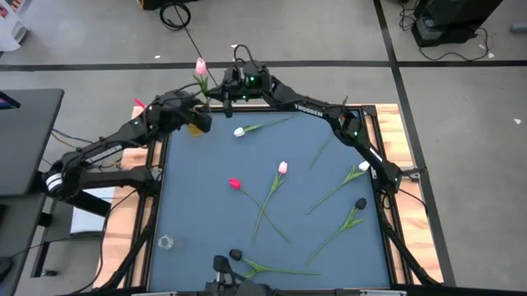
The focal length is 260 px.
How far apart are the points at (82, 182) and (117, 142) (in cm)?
16.4
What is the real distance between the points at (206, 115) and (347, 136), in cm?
44.0
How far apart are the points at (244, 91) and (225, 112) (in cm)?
9.2
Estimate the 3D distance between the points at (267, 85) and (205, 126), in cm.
23.1
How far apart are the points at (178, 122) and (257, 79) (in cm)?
27.2
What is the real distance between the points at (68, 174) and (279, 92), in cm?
61.8
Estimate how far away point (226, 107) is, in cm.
80.3
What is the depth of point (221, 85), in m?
0.862
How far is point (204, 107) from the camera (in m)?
0.880
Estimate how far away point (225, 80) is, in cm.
80.1
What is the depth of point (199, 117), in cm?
81.6
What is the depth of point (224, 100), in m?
0.814
